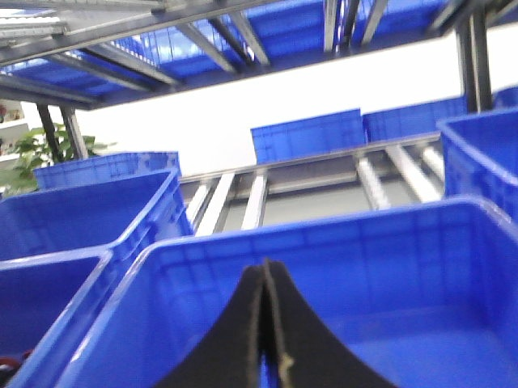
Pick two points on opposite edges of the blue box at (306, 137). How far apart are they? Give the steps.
Physical size ≈ 41.9 cm
Edge pixels: (254, 147), (362, 127)
Size in pixels = √((362 − 254)² + (147 − 127)²) = 110 px
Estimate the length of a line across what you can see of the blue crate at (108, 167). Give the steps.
Physical size ≈ 67.7 cm
Edge pixels: (36, 178), (177, 157)
Size in pixels = √((177 − 36)² + (178 − 157)²) = 143 px
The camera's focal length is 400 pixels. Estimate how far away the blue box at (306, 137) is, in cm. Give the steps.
Distance from the camera = focal length × physical size / size in pixels = 400 × 41.9 / 110 = 152.4 cm
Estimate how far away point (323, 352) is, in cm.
7.1
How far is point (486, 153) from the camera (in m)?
0.758
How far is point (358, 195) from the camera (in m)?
1.062
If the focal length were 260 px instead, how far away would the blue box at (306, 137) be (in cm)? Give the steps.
Distance from the camera = focal length × physical size / size in pixels = 260 × 41.9 / 110 = 99.0 cm
